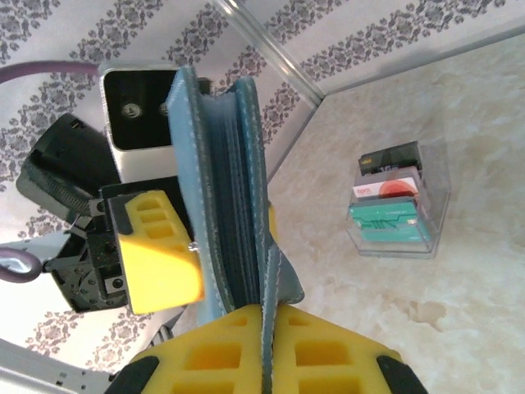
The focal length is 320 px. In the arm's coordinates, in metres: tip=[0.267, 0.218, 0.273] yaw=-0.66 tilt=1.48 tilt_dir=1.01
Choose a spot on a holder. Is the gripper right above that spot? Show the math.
Holder: pixel (221, 189)
Spot straight below the gripper: below the picture
Gap right in the picture ≈ 0.012 m
Gap up in the picture ≈ 0.026 m
Picture right, in the arm's axes = (cos(yaw), sin(yaw)) = (cos(-0.66), sin(-0.66)) = (0.790, -0.613)
Picture up, in the arm's axes = (-sin(yaw), cos(yaw)) = (0.613, 0.790)
Move = gap right × picture right + gap up × picture up = 0.012 × (0.790, -0.613) + 0.026 × (0.613, 0.790) = (0.025, 0.013) m
New position = tip + move = (0.267, 0.218) + (0.025, 0.013) = (0.292, 0.231) m
Length of the move = √(0.025² + 0.013²) = 0.028 m
Lined up (within 0.02 m)? 0.028 ≥ 0.02, so no
